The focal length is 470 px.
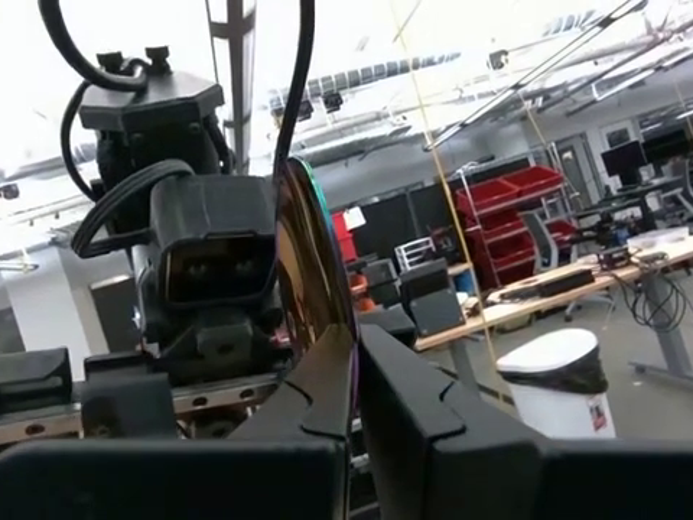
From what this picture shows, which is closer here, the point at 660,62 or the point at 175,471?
the point at 175,471

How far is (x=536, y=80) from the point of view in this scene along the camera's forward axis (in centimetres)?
535.8

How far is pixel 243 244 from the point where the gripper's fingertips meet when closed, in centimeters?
8.2

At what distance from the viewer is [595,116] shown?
18.067 ft

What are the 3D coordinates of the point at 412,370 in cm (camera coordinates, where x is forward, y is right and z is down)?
(8.0, 1.1, 1.9)

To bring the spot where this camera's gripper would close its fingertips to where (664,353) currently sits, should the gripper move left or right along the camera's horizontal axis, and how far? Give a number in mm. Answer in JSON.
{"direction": "right", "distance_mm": 1824}

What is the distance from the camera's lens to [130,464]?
33mm

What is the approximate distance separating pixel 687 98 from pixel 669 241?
3.966 m

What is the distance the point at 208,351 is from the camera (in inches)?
7.21

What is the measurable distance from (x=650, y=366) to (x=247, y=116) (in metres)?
2.989

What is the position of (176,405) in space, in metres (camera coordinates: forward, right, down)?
(0.184, -0.069, 0.059)

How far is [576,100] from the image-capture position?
5516 millimetres

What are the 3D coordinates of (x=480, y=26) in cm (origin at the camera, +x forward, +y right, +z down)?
(451.2, 124.7, -220.2)

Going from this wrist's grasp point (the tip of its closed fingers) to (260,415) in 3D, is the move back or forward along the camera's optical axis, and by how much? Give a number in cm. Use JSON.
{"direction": "back", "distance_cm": 4.6}

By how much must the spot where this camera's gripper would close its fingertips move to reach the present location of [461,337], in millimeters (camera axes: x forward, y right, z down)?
(2129, 530, 343)

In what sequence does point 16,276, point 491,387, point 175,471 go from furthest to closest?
point 16,276 → point 491,387 → point 175,471

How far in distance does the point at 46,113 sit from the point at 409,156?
11.551 ft

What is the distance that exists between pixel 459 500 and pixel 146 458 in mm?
35

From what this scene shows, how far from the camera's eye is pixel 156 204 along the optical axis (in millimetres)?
176

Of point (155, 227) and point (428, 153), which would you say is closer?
point (155, 227)

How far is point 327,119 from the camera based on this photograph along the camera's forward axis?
4.874 meters

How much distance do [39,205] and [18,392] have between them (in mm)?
4876

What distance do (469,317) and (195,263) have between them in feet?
7.612

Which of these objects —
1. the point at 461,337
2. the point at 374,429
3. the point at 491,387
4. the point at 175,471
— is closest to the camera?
the point at 175,471

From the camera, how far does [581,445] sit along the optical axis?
36mm

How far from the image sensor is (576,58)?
5.325 m
